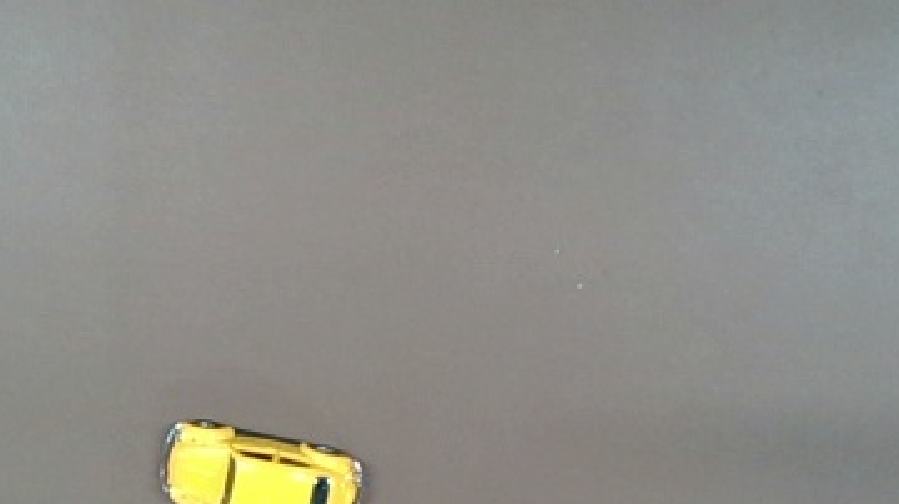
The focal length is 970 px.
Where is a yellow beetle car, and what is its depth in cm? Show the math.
Pixel: (250, 475)
Edge pixels: (162, 456), (361, 496)
Apparent size = √((361 − 162)² + (496 − 456)²) = 203 px
Physical size ≈ 11.2 cm
Distance from the camera = focal length × physical size / apparent size = 970 × 11.2 / 203 = 53.5 cm
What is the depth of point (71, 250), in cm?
53.7
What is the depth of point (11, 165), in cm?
53.1
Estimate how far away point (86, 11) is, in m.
0.519
